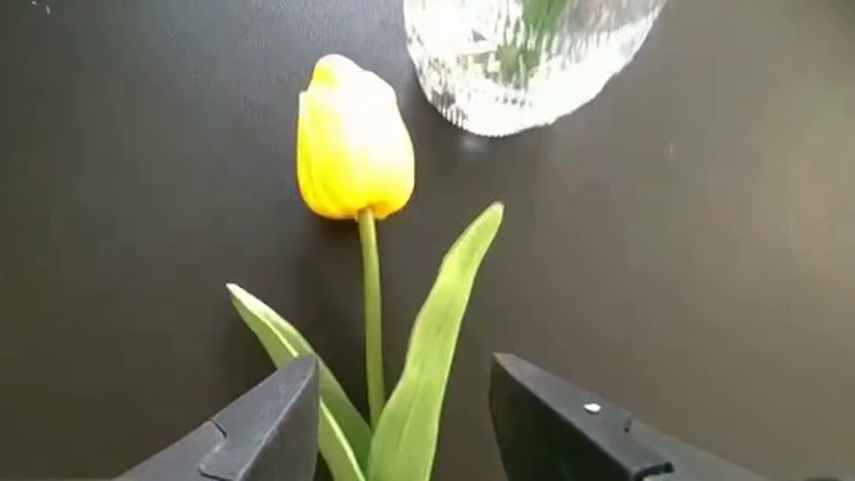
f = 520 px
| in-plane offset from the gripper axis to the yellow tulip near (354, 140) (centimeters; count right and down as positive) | -1.3, -4.2 |
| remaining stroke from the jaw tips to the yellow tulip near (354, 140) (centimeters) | 6.2 |
